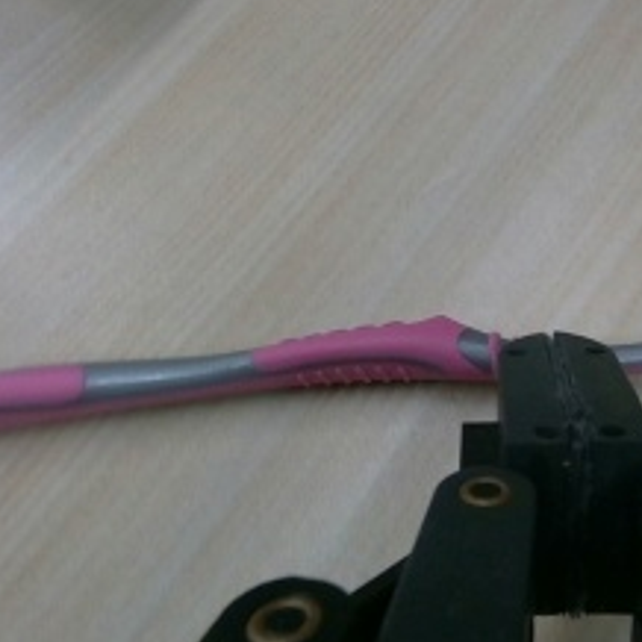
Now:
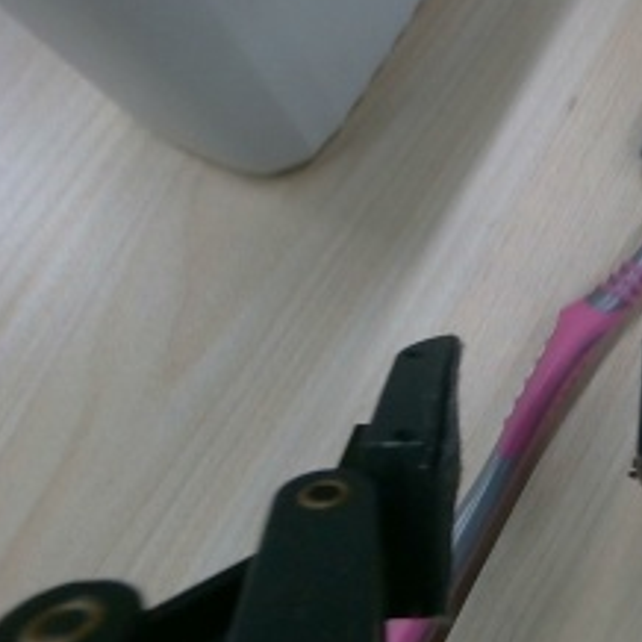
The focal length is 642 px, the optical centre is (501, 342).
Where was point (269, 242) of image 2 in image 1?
[23, 27]
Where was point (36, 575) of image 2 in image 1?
out of view
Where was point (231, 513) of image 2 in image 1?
out of view
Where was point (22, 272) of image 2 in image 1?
out of view
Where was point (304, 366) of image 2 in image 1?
[23, 126]
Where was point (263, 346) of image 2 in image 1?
out of view
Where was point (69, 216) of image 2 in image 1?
out of view
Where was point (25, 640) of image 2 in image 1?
on the gripper
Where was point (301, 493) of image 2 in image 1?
on the gripper
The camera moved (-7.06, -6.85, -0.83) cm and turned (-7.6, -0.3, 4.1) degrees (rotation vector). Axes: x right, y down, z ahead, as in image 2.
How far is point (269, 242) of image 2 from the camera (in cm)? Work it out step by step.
Same point in image 1: (23, 27)
Lens distortion: small
Corrected for the turn = (23, 27) rotated by (7.6, 0.3, -4.1) degrees = (-33, -46)
Parallax in x = -33 − 269 = -302 px
Pixels from centre = -33 − 501 = -534 px
Depth = (focal length × move right − pixels from centre × move ahead) / parallax = (642 × (-7.06) − (-534) × (-0.83)) / (-302) = (-4532.52 − 443.22) / (-302) = -4975.74 / (-302) = 16.5 cm
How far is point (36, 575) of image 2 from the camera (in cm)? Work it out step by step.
Same point in image 1: out of view, so can't triangulate
Depth ≈ 14.7 cm
